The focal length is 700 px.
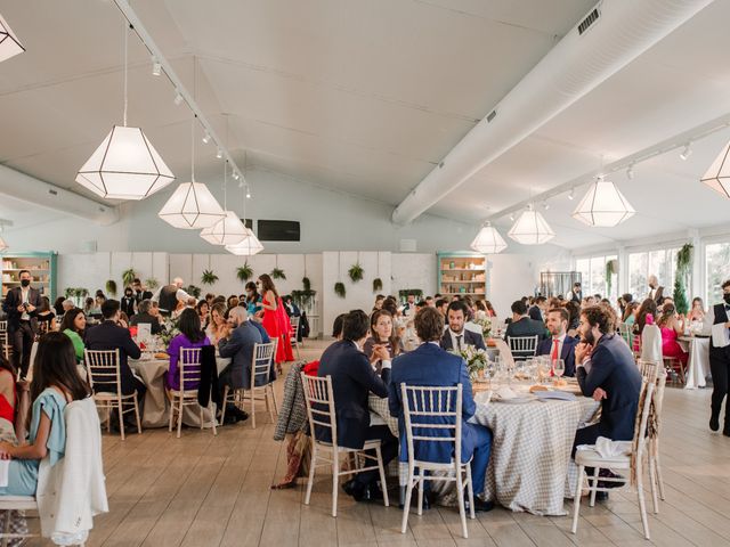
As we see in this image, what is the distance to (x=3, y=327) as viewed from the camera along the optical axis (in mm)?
11805

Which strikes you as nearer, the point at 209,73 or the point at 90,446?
the point at 90,446

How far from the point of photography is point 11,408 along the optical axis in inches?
151

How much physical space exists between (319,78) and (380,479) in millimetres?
6009

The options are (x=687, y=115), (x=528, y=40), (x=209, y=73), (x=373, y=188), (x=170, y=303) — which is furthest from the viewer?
(x=373, y=188)

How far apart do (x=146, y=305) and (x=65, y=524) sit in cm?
691

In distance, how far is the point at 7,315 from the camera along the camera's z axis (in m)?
10.6

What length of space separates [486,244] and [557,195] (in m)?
1.86

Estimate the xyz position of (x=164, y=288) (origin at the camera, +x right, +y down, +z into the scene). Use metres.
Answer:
(-3.68, 0.28, 12.80)

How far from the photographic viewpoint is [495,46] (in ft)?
22.2

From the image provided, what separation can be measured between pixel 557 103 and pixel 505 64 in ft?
3.21

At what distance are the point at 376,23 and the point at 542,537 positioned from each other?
5.00 metres

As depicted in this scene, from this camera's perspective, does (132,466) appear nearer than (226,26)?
Yes

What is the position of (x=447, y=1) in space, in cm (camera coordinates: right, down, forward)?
(72, -236, 603)

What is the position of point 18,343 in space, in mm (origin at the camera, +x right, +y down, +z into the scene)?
(-5394, 1093, 10836)

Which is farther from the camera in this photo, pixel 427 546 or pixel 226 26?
pixel 226 26

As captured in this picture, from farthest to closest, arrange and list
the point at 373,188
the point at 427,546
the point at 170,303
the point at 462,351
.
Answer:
the point at 373,188 → the point at 170,303 → the point at 462,351 → the point at 427,546

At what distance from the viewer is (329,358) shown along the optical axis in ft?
15.5

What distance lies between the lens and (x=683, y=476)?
5277 millimetres

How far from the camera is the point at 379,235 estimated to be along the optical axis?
20.0 m

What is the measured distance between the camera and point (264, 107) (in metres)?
12.0

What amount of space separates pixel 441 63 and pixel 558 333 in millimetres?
3287

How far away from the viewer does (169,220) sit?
27.3ft
